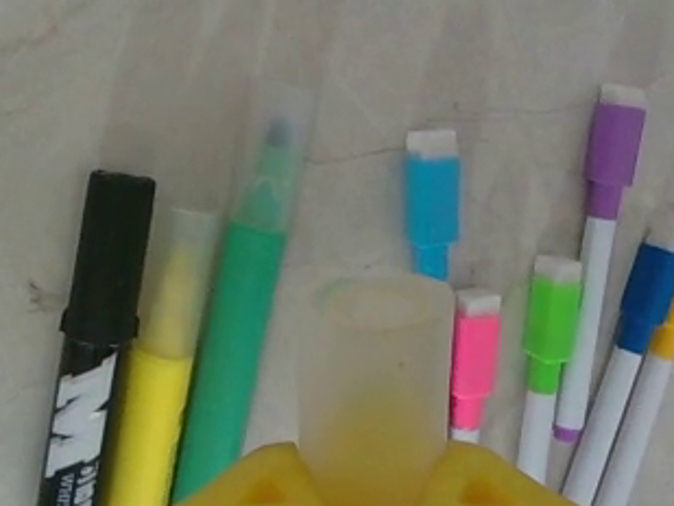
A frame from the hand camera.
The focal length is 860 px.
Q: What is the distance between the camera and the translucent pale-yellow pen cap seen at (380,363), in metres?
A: 0.083
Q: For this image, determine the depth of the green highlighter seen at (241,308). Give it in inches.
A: 8.3
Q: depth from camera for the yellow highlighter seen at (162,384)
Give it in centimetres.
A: 20.6
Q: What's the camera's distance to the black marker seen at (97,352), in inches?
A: 7.7
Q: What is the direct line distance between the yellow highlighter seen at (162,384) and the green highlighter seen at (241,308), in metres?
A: 0.025
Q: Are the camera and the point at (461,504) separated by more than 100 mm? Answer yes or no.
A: No.
